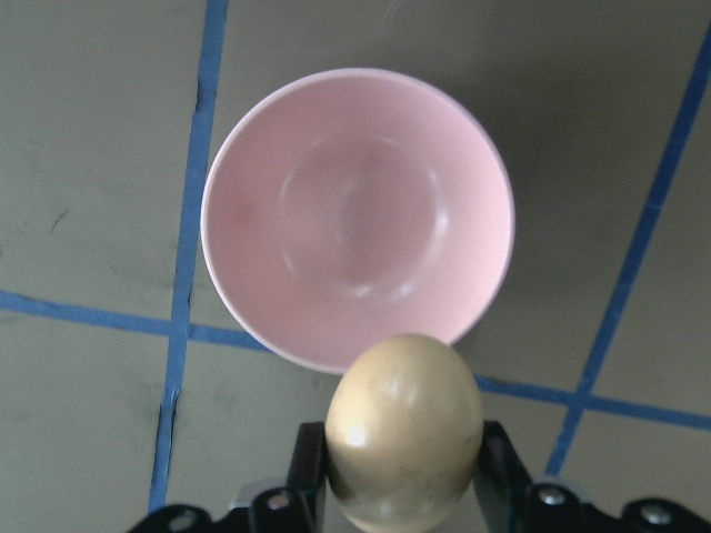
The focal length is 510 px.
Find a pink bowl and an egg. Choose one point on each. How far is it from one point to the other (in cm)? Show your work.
Pink bowl: at (357, 228), depth ≈ 26.6 cm
Egg: at (403, 421), depth ≈ 13.1 cm
Offset across the image ≈ 6.0 cm
Depth offset = 26.6 - 13.1 = 13.5 cm
Distance = √(offset across the image² + depth offset²) = √(6.0² + 13.5²) = 14.8 cm
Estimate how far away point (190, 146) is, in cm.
26.1
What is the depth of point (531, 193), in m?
0.270
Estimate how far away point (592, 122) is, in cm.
26.0
